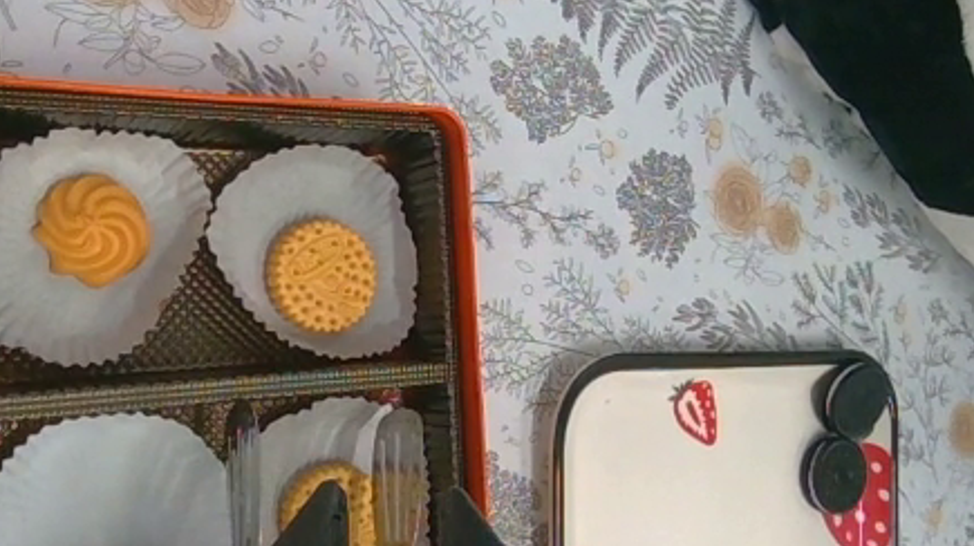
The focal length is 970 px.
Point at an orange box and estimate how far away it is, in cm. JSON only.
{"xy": [211, 361], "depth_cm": 39.1}
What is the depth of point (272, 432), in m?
0.398
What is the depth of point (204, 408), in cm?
38.6
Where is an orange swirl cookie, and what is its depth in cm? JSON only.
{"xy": [92, 220], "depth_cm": 35.3}
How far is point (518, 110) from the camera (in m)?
0.474
